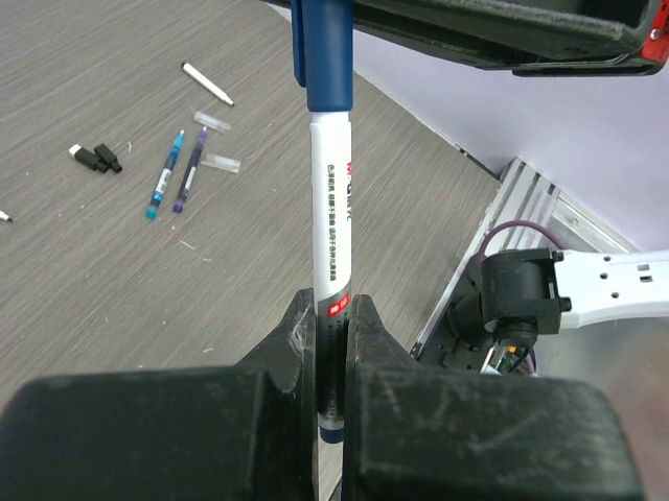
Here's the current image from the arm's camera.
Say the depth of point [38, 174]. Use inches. 16.3
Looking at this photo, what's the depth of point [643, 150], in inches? 21.5
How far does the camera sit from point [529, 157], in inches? 25.4
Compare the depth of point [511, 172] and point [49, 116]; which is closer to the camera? point [49, 116]
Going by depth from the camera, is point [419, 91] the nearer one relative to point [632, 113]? no
